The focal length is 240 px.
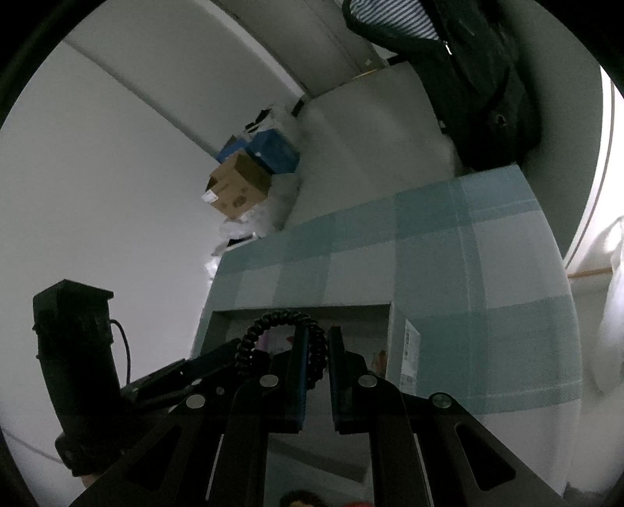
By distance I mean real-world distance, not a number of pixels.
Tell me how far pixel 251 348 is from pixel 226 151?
1.29 m

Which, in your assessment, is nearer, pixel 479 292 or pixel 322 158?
pixel 479 292

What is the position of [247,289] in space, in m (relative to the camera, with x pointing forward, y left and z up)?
(0.307, 0.094, -0.025)

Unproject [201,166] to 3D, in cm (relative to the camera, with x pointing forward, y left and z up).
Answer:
(108.2, 62.5, 55.8)

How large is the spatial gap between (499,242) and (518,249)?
17 millimetres

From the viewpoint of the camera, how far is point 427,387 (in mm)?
136

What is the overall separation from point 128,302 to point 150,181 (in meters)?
0.55

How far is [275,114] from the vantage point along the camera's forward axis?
1.21m

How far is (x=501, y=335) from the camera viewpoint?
12.0 cm

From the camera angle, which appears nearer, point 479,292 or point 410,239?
point 479,292

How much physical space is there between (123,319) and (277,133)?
4.046ft

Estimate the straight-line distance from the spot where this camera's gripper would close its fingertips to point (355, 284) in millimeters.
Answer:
94

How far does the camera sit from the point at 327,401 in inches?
6.67

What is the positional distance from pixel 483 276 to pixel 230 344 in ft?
0.67

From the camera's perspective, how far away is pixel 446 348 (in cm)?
14.1

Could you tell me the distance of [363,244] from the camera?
0.23 meters

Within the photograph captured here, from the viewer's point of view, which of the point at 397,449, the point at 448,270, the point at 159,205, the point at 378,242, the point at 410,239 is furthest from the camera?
the point at 159,205

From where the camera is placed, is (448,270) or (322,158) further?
(322,158)

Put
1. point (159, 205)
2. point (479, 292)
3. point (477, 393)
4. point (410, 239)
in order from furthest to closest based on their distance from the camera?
point (159, 205)
point (410, 239)
point (479, 292)
point (477, 393)

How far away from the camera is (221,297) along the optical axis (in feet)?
1.09

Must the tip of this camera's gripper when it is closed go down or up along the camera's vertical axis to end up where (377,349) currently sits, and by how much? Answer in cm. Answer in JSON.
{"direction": "down", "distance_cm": 2.1}

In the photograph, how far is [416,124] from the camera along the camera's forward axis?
0.91 metres

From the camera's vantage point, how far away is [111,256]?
71.0 cm

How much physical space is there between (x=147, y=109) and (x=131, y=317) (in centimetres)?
102.9

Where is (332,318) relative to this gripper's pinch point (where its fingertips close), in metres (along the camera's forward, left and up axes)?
(0.029, -0.008, 0.005)

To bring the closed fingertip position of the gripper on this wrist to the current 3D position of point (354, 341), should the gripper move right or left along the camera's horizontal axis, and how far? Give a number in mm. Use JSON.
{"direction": "right", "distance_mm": 27}

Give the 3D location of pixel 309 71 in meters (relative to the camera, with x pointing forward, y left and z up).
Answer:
(1.687, 0.091, 1.889)
